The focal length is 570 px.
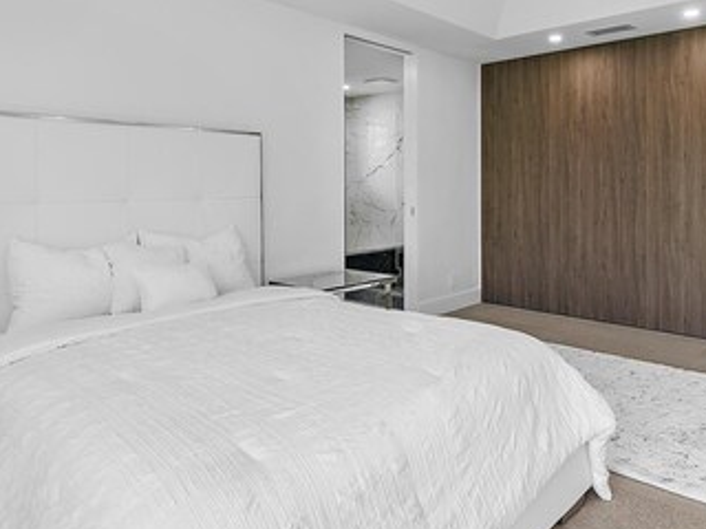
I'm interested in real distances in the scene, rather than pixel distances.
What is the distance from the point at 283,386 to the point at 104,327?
100 cm

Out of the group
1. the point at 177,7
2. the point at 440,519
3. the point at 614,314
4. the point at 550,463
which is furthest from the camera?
the point at 614,314

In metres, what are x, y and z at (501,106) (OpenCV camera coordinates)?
(1.51, -1.61, 5.50)

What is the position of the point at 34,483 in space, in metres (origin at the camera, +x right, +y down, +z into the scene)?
(-0.79, 0.52, 1.56)

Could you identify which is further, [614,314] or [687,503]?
[614,314]

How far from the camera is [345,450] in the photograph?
1.46 metres

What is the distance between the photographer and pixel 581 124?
4954 mm

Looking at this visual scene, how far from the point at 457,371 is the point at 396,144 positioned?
498cm

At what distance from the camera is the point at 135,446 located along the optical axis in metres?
1.44

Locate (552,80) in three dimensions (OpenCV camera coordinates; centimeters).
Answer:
(189, -175, 508)

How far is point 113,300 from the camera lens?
281cm

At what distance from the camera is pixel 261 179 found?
12.3 feet

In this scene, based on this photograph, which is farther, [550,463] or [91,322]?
[91,322]

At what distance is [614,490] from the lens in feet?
8.03

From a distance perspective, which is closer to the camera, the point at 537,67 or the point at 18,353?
the point at 18,353

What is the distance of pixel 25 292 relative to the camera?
8.64 ft

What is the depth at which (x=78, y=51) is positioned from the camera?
290 centimetres

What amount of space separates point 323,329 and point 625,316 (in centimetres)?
352

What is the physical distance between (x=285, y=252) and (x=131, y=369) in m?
2.07

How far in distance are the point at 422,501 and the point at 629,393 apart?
2.33 meters

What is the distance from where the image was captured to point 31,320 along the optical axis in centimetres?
260

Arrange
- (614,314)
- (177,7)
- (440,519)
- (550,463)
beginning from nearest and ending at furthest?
1. (440,519)
2. (550,463)
3. (177,7)
4. (614,314)

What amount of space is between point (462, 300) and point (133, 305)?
3.58 meters
